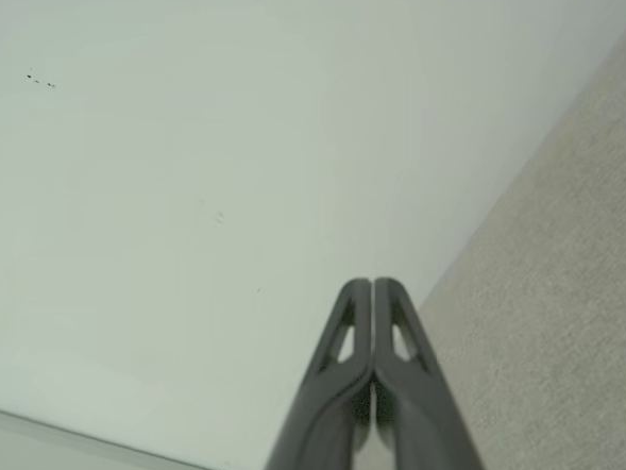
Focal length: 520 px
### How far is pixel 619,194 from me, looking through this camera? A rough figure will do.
Approximately 28 cm.

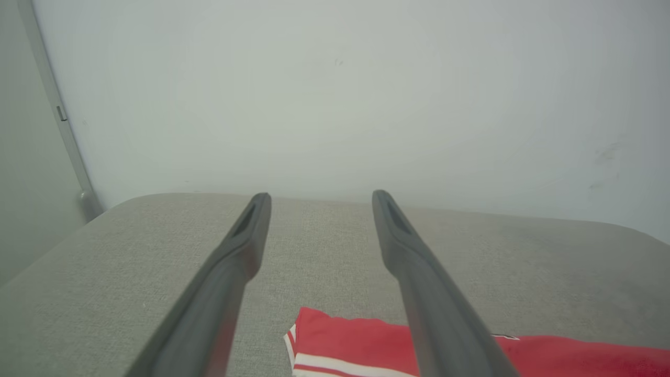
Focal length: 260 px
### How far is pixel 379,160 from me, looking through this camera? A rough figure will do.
Approximately 66 cm.

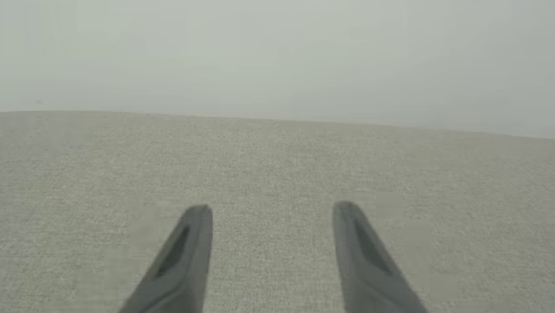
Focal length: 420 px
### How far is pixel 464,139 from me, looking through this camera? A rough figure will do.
Approximately 46 cm.

